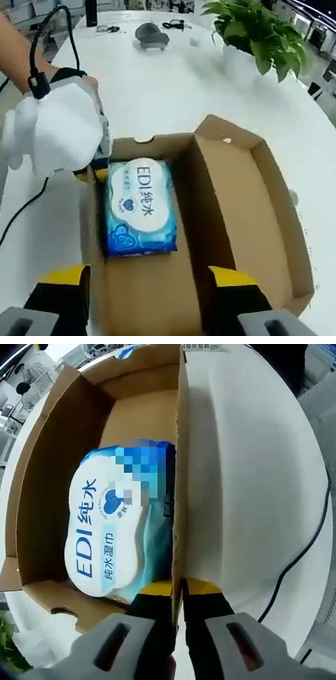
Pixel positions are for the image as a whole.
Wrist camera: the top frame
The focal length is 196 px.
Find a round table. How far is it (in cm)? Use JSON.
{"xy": [163, 94], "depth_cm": 46.6}
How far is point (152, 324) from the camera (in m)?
0.219
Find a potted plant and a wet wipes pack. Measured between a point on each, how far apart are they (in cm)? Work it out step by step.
Potted plant: pixel (257, 35), depth: about 35.7 cm
Wet wipes pack: pixel (140, 209), depth: about 24.3 cm
Gap in the image plane: about 55.3 cm
Depth gap = 35.7 - 24.3 = 11.4 cm
Total distance = sqrt(gap in the image plane^2 + depth gap^2) = sqrt(55.3^2 + 11.4^2) = 56.5 cm
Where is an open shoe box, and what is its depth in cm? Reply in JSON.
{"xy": [237, 223], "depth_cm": 21.9}
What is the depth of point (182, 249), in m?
0.277
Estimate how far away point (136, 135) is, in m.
0.387
